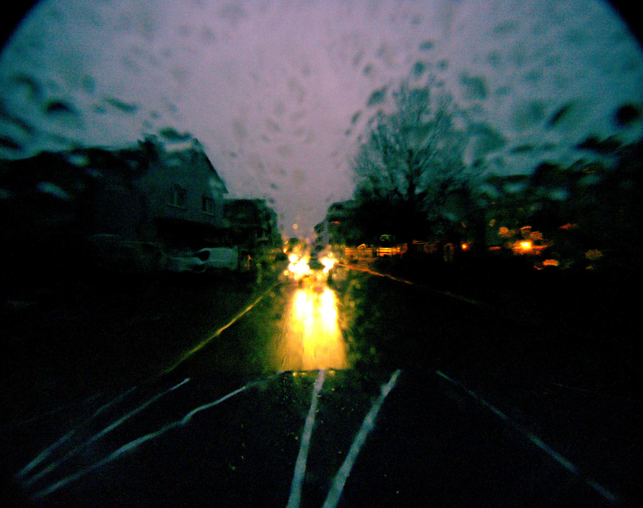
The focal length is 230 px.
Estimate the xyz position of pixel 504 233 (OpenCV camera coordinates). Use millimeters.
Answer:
(25656, -3307, 31863)

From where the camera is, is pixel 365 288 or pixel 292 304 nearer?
pixel 292 304

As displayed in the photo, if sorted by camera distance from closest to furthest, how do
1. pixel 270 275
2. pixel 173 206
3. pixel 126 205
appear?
1. pixel 126 205
2. pixel 173 206
3. pixel 270 275

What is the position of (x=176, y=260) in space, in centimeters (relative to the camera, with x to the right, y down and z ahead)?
(-626, 16, 968)

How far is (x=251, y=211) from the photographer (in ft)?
97.1

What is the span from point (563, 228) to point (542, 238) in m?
4.00

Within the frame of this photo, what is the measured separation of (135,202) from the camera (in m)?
12.1

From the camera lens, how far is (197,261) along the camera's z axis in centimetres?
1090

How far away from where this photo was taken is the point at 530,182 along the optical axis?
30871mm

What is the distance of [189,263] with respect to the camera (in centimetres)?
1006

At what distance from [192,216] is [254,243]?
490 inches

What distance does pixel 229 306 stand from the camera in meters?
7.11

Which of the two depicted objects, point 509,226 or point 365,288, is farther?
point 509,226

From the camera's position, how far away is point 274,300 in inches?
328

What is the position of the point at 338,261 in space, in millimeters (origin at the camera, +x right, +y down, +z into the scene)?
(2280, 755, 32116)

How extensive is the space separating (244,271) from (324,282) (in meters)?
4.63

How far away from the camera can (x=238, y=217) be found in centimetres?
2926

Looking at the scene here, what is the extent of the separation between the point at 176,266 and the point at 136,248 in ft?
6.44

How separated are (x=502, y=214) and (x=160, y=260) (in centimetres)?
4047

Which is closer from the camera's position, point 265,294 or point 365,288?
point 265,294

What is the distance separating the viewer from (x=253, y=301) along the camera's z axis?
8065 mm

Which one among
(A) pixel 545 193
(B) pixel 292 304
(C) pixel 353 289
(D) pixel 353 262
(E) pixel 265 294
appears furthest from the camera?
(A) pixel 545 193

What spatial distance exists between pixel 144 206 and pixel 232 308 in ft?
31.2
